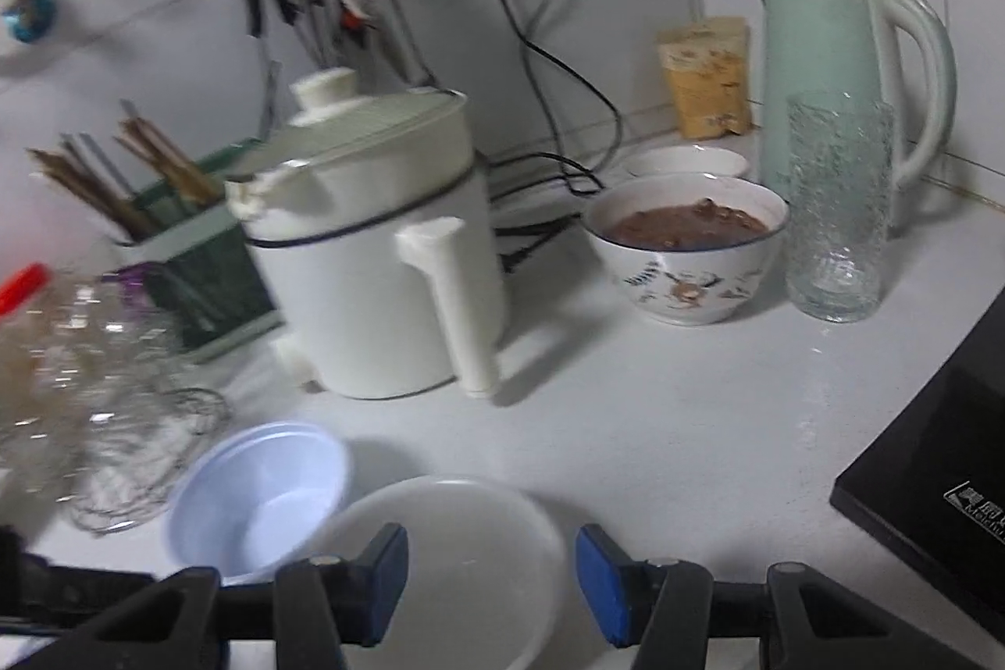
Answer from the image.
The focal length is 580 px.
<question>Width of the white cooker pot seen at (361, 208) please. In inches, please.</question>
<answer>6.1</answer>
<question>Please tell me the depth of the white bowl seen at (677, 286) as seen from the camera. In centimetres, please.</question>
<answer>34.8</answer>
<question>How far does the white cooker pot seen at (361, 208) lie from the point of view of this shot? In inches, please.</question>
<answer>12.2</answer>
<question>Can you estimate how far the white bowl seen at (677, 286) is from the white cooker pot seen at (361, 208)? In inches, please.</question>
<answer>7.8</answer>
